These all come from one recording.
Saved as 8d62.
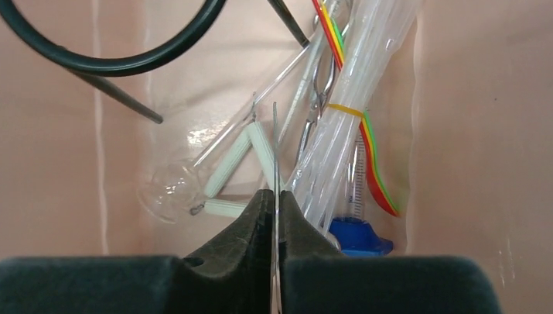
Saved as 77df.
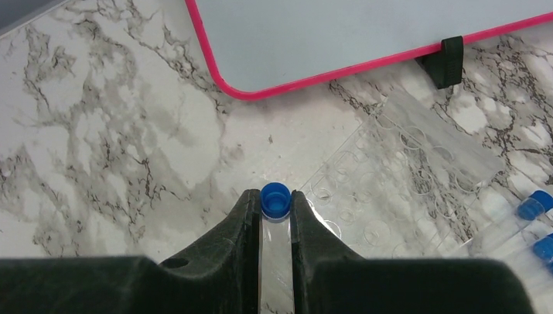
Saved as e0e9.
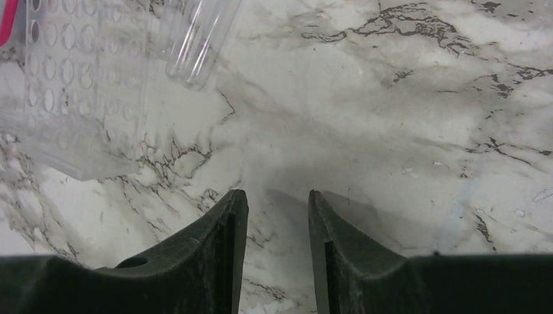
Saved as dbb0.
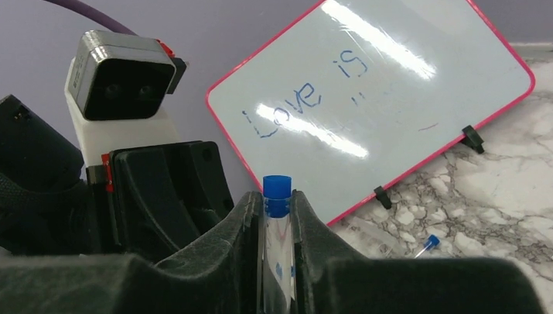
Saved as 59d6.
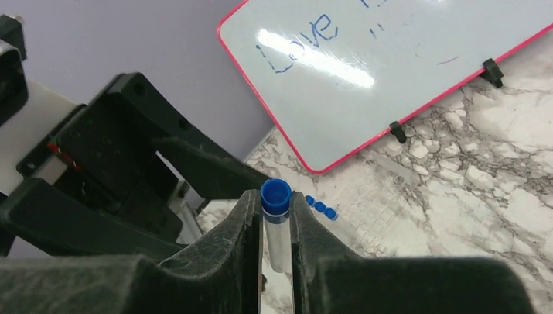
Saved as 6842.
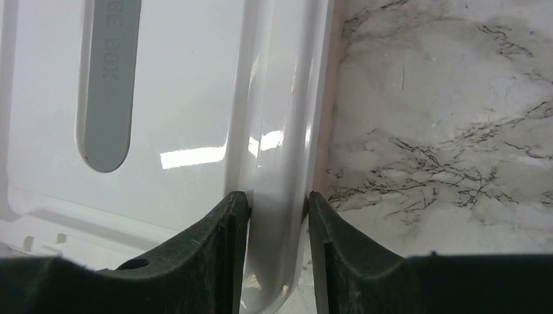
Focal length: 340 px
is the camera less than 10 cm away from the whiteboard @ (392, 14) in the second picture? Nope.
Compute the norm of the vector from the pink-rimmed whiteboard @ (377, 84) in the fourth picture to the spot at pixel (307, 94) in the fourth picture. roughly 10.8 cm
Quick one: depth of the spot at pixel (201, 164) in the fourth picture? 19.4 cm, roughly.
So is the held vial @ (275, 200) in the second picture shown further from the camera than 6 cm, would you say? Yep.
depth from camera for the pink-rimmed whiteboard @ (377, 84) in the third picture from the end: The depth is 50.0 cm.
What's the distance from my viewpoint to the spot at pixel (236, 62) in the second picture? It's 21.5 cm away.
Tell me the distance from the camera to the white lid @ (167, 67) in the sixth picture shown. The depth is 16.2 cm.
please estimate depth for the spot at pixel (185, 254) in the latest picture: Roughly 7.9 cm.
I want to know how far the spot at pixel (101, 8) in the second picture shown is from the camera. It's roughly 29.3 cm from the lens.
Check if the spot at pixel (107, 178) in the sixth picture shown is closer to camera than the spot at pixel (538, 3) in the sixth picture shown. Yep.
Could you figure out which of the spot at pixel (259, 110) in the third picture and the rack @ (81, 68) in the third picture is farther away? The rack @ (81, 68) in the third picture sits farther back.
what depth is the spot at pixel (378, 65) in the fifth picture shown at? 49.3 cm.
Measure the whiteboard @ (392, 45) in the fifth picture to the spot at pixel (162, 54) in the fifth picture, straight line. 38.1 cm
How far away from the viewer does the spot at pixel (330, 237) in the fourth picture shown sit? It's about 9.2 cm away.
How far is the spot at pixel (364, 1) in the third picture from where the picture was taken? 13.4 cm.
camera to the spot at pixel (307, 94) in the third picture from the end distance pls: That's 52.8 cm.
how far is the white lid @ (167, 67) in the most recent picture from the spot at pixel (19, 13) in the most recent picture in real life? I'd say 12.0 cm.
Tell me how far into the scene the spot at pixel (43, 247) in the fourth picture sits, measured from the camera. Maybe 23.0 cm.
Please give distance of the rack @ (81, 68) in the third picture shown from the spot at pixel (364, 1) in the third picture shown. Looks like 20.0 cm.
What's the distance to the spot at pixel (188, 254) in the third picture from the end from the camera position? Depth: 8.1 cm.
